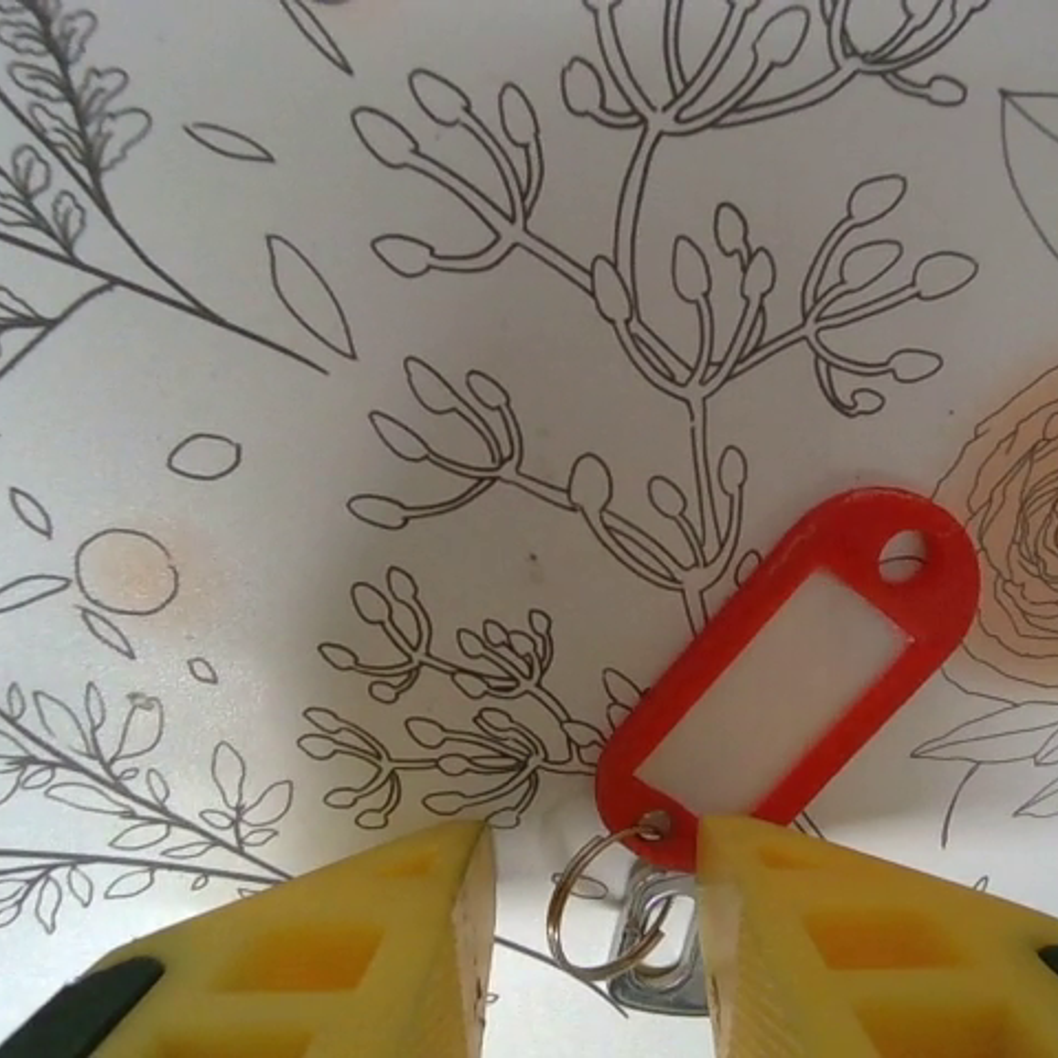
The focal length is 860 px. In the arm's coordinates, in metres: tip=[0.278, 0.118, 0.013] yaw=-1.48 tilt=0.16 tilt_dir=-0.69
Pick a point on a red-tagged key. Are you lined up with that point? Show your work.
Red-tagged key: pixel (651, 970)
Where the gripper would land: (593, 839)
Offset right in the picture ≈ 0.007 m
Offset up in the picture ≈ -0.021 m
Picture right, in the arm's axes = (cos(yaw), sin(yaw)) = (cos(-1.48), sin(-1.48)) = (0.091, -0.996)
Picture up, in the arm's axes = (-sin(yaw), cos(yaw)) = (0.996, 0.091)
Move = offset right × picture right + offset up × picture up = 0.007 × (0.091, -0.996) + (-0.021) × (0.996, 0.091) = (-0.020, -0.009) m
Target = tip + move = (0.278, 0.118) + (-0.020, -0.009) = (0.258, 0.109) m
Length of the move = √((-0.020)² + (-0.009)²) = 0.022 m
Lined up (within 0.02 m)? 0.022 ≥ 0.02, so no
